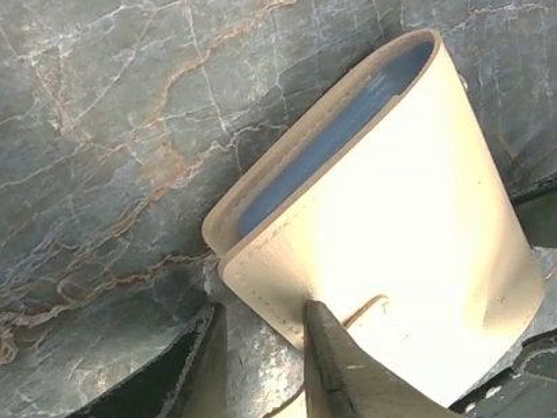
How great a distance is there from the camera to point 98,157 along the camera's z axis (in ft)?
0.39

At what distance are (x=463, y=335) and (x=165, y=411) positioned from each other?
121mm

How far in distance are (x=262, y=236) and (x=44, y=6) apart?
6.2cm

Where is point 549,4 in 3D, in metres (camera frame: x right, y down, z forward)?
(0.087, -0.065, 0.193)

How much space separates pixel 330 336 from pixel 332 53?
0.07 metres

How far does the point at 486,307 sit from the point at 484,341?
13mm

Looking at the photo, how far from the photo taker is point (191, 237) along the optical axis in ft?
0.46

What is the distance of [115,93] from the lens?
0.12 metres

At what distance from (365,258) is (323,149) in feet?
0.10

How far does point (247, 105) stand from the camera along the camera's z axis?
0.446 feet

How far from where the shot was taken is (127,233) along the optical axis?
0.13 meters

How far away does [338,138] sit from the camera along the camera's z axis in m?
0.14

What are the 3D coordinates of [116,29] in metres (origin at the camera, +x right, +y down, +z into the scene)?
(-0.031, -0.034, 0.113)

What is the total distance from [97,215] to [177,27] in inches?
1.64

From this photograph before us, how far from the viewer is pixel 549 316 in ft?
0.91

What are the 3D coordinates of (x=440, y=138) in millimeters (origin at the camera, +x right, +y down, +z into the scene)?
(39, -17, 142)

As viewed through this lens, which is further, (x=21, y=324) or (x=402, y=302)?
(x=402, y=302)

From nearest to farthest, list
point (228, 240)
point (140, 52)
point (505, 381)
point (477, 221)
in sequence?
1. point (140, 52)
2. point (228, 240)
3. point (477, 221)
4. point (505, 381)

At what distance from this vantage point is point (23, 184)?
11.1 centimetres

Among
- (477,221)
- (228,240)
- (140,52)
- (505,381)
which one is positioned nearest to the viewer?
(140,52)

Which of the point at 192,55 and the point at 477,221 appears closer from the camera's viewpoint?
the point at 192,55

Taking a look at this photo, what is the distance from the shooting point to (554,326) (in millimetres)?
284

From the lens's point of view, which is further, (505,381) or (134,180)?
(505,381)
